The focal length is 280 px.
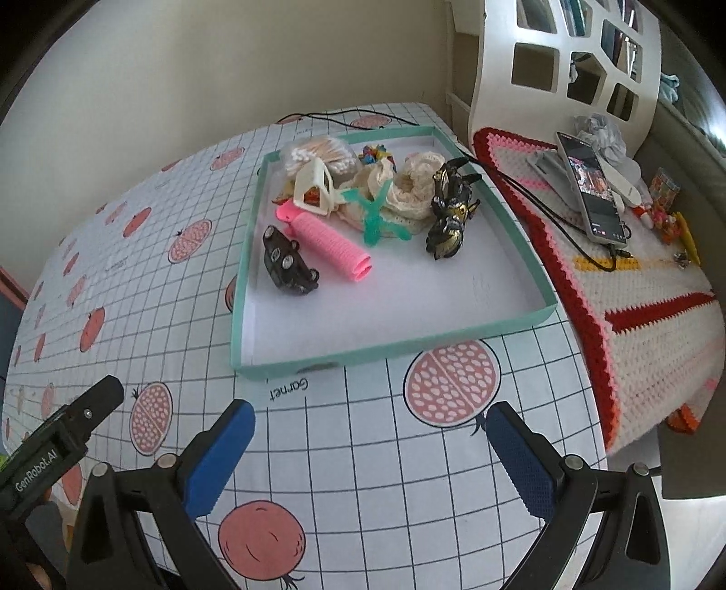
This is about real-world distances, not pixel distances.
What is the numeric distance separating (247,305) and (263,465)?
4.70 inches

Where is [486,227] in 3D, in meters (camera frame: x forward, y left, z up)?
(0.226, -0.106, 0.082)

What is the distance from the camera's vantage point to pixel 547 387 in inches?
6.13

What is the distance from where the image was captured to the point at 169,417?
0.167m

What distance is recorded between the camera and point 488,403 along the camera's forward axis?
0.517 feet

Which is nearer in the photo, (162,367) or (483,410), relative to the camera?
(483,410)

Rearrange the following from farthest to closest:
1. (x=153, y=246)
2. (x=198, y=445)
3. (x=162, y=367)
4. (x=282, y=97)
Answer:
1. (x=282, y=97)
2. (x=153, y=246)
3. (x=162, y=367)
4. (x=198, y=445)

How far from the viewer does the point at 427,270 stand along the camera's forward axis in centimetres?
20.8

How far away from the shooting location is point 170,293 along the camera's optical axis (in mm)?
227

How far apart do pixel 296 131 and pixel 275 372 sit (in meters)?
0.399

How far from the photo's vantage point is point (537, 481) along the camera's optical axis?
60mm

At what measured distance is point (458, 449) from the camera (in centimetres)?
14.7

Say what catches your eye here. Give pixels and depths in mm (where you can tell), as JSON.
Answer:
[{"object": "crochet blanket", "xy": [635, 327]}, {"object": "pink hair roller", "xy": [329, 245], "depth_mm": 209}, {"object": "phone", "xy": [592, 191], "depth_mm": 222}, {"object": "shallow teal box lid", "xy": [390, 350], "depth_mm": 166}, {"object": "black toy car", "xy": [288, 263], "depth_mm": 196}, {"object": "white cut-out shelf", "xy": [567, 59]}]

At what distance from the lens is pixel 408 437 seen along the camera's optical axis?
154 millimetres

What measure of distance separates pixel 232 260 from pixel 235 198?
11.4 cm

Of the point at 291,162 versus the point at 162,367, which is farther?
the point at 291,162

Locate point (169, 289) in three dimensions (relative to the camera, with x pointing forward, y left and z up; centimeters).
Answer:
(23.0, 20.0, 2.9)

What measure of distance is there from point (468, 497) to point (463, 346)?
3.83 inches
